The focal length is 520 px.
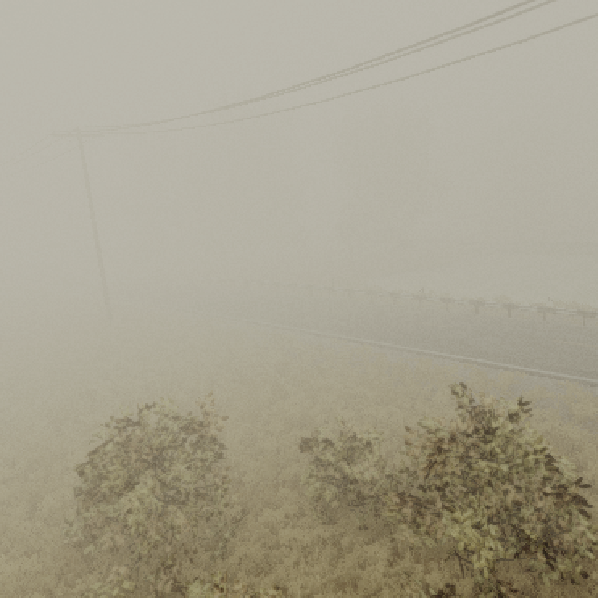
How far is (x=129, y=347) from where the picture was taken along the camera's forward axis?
28.2 metres

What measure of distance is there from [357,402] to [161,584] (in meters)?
9.28

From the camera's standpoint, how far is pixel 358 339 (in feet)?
83.3

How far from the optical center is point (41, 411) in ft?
64.6

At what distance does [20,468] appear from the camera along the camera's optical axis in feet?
52.6

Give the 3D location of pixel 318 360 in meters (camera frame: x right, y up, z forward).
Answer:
(1.01, -2.73, 23.31)

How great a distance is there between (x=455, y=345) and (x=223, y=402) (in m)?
10.3

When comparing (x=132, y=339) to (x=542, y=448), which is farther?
(x=132, y=339)

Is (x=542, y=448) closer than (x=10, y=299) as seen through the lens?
Yes

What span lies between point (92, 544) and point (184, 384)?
32.8ft

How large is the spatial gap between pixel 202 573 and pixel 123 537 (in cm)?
164

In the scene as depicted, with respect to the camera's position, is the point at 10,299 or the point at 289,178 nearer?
the point at 10,299

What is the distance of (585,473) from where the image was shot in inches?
457

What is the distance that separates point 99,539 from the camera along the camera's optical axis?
1091cm

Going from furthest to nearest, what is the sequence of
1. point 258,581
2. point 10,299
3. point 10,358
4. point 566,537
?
point 10,299 > point 10,358 > point 258,581 > point 566,537

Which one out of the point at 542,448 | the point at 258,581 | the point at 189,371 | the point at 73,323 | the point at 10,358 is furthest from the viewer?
the point at 73,323

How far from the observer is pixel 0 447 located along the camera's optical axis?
16.5 m

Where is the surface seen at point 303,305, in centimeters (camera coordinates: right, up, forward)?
(54, -40, 3460)

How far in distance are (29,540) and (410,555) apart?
8180 mm
